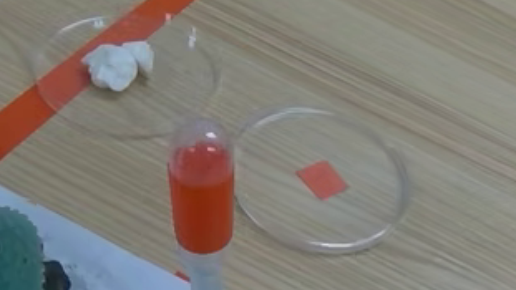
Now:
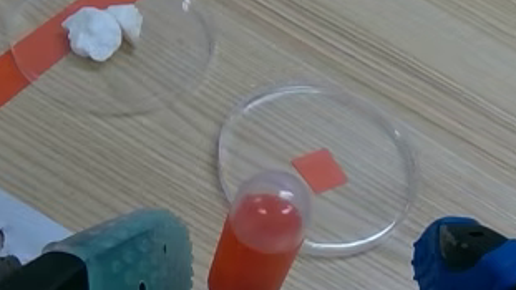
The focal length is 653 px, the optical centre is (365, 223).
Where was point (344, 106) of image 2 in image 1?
[339, 124]
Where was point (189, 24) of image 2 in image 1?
[195, 57]
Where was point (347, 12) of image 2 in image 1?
[335, 43]
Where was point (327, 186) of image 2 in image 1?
[330, 193]
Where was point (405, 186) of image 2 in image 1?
[400, 191]
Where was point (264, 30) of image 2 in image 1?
[262, 61]
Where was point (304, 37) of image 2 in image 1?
[298, 65]
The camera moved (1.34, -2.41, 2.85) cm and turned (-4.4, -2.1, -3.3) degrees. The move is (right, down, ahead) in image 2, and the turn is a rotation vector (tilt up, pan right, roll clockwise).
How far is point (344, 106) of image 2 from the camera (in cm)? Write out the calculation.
In image 1: (339, 124)
Lens distortion: small
Without the rotation = (339, 124) rotated by (4.4, 2.1, 3.3) degrees = (370, 71)
Shift in y = 71 - 106 = -35 px
Pixels from centre = 71 - 223 = -152 px
Depth = (focal length * move down - pixels from centre * move ahead) / shift = (653 * (-2.41) - (-152) * 2.85) / (-35) = (-1573.73 - (-433.2)) / (-35) = -1140.53 / (-35) = 32.6 cm
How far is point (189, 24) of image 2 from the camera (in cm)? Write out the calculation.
In image 1: (195, 57)
Lens distortion: small
Without the rotation = (195, 57) rotated by (4.4, 2.1, 3.3) degrees = (228, -5)
Shift in x = 228 - 189 = 39 px
Pixels from centre = 228 - 365 = -137 px
Depth = (focal length * move right - pixels from centre * move ahead) / shift = (653 * 1.34 - (-137) * 2.85) / 39 = (875.02 - (-390.45)) / 39 = 1265.47 / 39 = 32.4 cm
